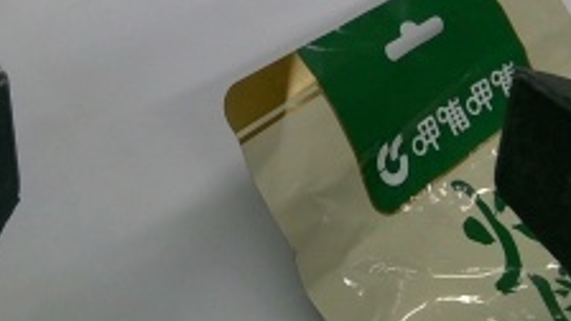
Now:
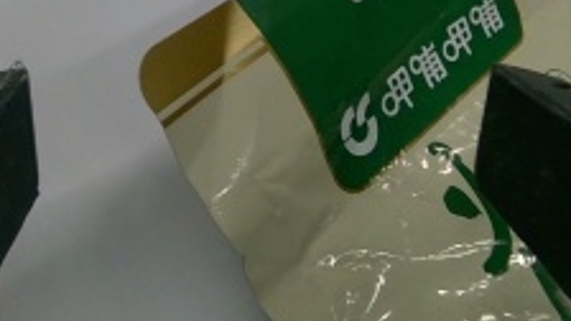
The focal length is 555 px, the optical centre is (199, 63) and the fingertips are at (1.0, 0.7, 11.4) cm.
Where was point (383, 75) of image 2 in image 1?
[414, 121]
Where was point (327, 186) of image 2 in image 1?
[364, 206]
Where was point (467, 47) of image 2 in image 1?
[488, 104]
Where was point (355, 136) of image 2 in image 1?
[389, 168]
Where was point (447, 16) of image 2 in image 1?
[471, 77]
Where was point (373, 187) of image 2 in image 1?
[402, 212]
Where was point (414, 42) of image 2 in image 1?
[442, 96]
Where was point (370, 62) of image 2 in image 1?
[404, 109]
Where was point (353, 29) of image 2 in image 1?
[390, 82]
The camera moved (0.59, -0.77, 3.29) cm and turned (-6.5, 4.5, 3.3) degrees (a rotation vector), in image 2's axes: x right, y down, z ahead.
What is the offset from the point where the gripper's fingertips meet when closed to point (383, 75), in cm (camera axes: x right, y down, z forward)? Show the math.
Match in image 1: (414, 121)
Lens distortion: small
Without the rotation = (414, 121) rotated by (6.5, -4.5, -3.3) degrees = (366, 46)
Shift in y = 46 - 75 = -29 px
Pixels from centre = 46 - 63 = -17 px
Depth = (focal length × move down - pixels from centre × move ahead) / shift = (555 × (-0.77) - (-17) × 3.29) / (-29) = (-427.35 - (-55.93)) / (-29) = -371.42 / (-29) = 12.8 cm
Right of the camera = (x - centre x) × depth / focal length = (383 - 199) × 12.8 / 555 = 4.2 cm
Down from the camera = (y - centre y) × depth / focal length = (75 - 63) × 12.8 / 555 = 0.3 cm
Offset = (right, down, depth) - fingertips = (4.2, 0.3, 12.8) - (1.0, 0.7, 11.4) = (3.2, -0.4, 1.4) cm
Is that point where the fingertips would close? no
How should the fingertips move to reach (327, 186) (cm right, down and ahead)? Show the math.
Match in image 1: (364, 206)
Lens distortion: small
Without the rotation = (364, 206) rotated by (6.5, -4.5, -3.3) degrees = (320, 130)
Shift in y = 130 - 186 = -56 px
Pixels from centre = 130 - 63 = 67 px
Depth = (focal length × move down - pixels from centre × move ahead) / shift = (555 × (-0.77) - 67 × 3.29) / (-56) = (-427.35 - 220.43) / (-56) = -647.78 / (-56) = 11.6 cm
Right of the camera = (x - centre x) × depth / focal length = (327 - 199) × 11.6 / 555 = 2.7 cm
Down from the camera = (y - centre y) × depth / focal length = (186 - 63) × 11.6 / 555 = 2.6 cm
Offset = (right, down, depth) - fingertips = (2.7, 2.6, 11.6) - (1.0, 0.7, 11.4) = (1.7, 1.9, 0.2) cm
Is that point where the fingertips would close? no
